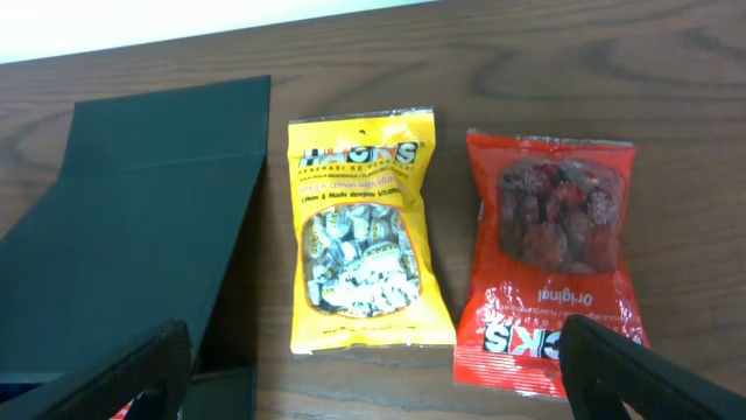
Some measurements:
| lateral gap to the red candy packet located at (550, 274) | Right 4.3 in. |
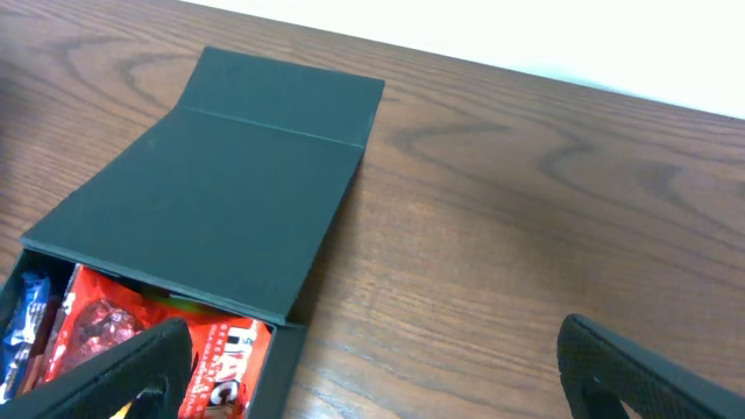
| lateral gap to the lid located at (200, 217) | Left 5.2 in. |
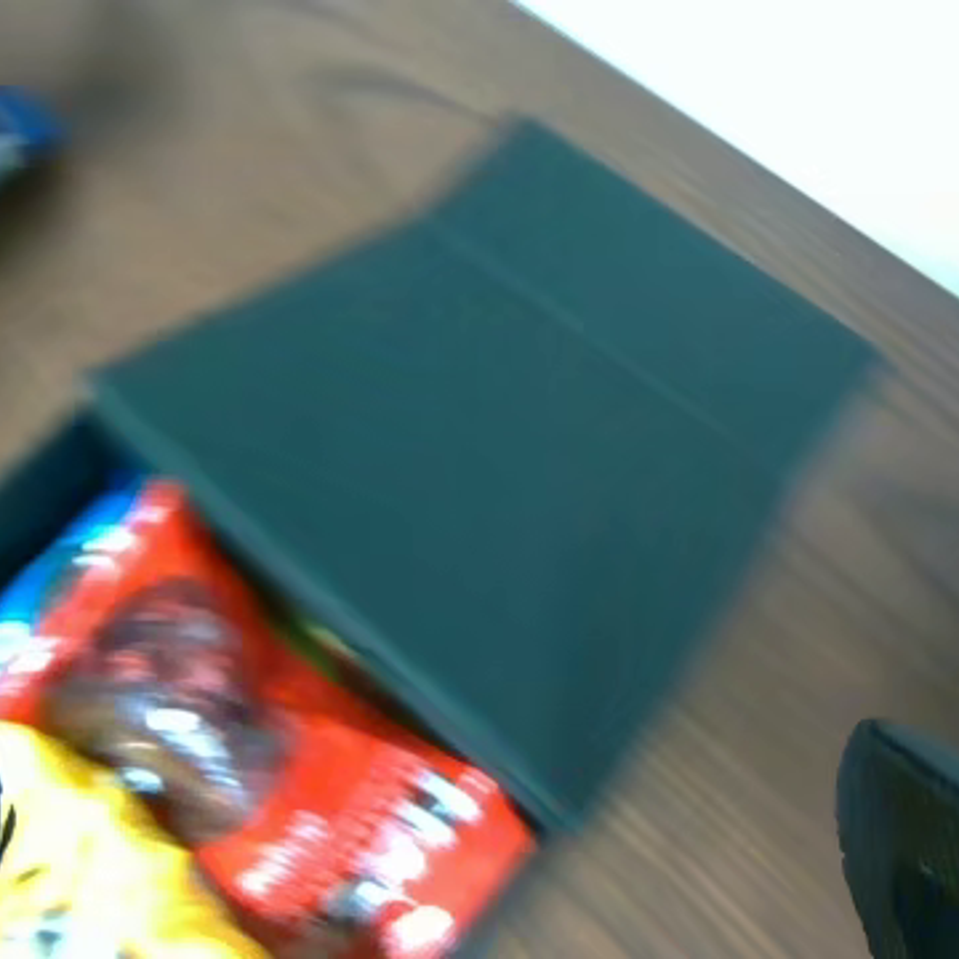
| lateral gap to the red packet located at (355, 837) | Left 0.6 in. |
